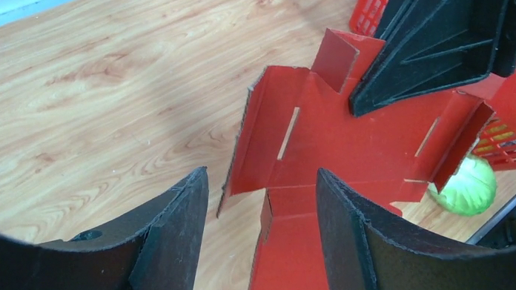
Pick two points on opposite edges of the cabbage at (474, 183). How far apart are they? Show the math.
Real span ≈ 8.8 cm
Edges: (444, 207), (492, 170)
Apparent span = sqrt((492 - 444)^2 + (207 - 170)^2) = 61 px
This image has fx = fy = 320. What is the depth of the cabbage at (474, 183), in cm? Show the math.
Depth = focal length * real span / apparent span = 320 * 8.8 / 61 = 46.2 cm
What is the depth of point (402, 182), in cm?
24.6
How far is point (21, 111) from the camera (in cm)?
47.4
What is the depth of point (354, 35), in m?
0.161
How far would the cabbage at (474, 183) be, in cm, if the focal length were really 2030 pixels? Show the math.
Depth = focal length * real span / apparent span = 2030 * 8.8 / 61 = 292.9 cm
